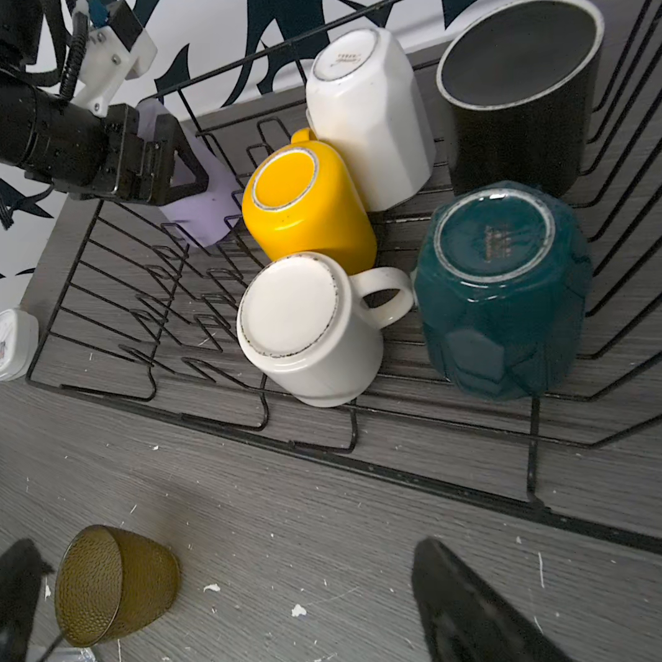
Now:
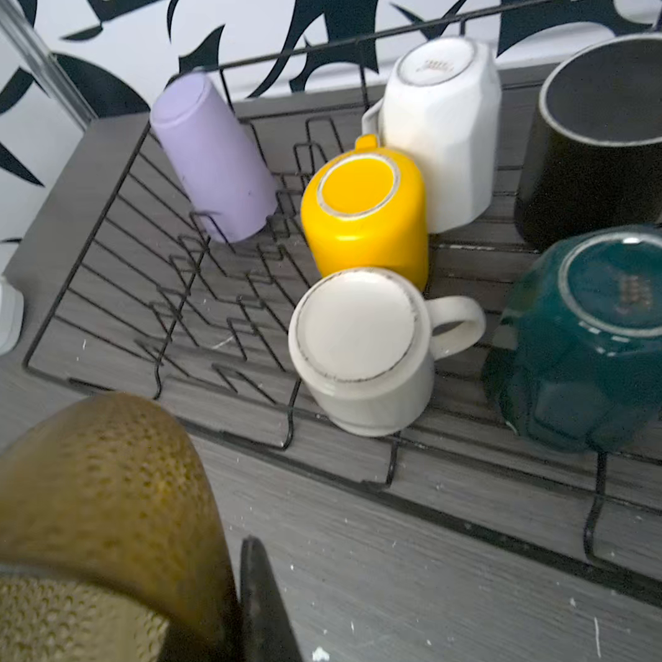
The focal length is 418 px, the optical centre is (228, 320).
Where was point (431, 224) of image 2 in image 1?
[371, 203]
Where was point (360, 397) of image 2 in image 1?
[295, 369]
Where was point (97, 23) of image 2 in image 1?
hidden
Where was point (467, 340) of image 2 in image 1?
[403, 306]
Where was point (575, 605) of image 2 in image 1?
[521, 543]
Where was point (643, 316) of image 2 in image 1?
[503, 263]
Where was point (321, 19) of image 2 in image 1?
[274, 23]
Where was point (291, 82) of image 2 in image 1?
[259, 86]
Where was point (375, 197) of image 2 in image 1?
[299, 188]
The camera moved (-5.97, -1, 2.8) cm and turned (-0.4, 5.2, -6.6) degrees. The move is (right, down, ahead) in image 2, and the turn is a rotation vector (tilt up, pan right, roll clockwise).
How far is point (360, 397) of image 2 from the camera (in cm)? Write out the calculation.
Same point in image 1: (295, 369)
Lens distortion: small
Corrected for the turn = (295, 369) rotated by (0.4, -5.2, 6.6) degrees = (251, 371)
Shift in x = 251 - 360 = -109 px
Pixels from centre = 251 - 228 = 23 px
Depth = (focal length · move right - pixels from centre · move ahead) / shift = (418 · (-5.97) - 23 · 2.8) / (-109) = (-2495.46 - 64.4) / (-109) = -2559.86 / (-109) = 23.5 cm
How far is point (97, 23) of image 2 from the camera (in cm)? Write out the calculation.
Same point in image 1: hidden, so can't triangulate
Estimated depth ≈ 61.7 cm
